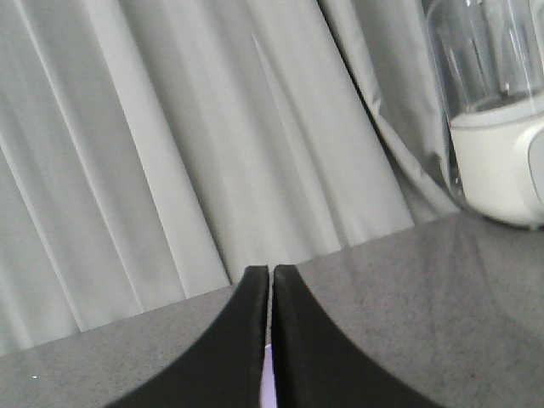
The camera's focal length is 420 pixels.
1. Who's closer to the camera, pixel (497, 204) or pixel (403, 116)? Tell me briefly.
Pixel (497, 204), it seems.
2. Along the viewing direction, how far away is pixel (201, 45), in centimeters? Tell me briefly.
Maybe 76.7 cm.
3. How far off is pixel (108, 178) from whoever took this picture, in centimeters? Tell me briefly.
81.2 cm or so.
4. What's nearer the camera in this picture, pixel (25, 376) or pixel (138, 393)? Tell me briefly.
Pixel (138, 393) is in front.
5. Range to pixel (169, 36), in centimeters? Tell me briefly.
Roughly 76.7 cm from the viewpoint.
